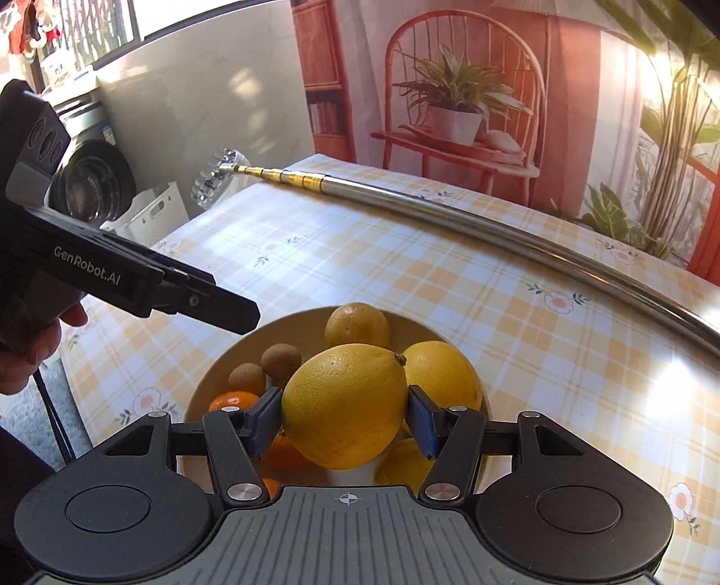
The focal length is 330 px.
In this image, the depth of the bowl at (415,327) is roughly 9 in.
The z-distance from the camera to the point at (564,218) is 24 in.
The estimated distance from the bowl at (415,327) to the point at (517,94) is 24 in.
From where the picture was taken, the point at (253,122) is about 46 in away.
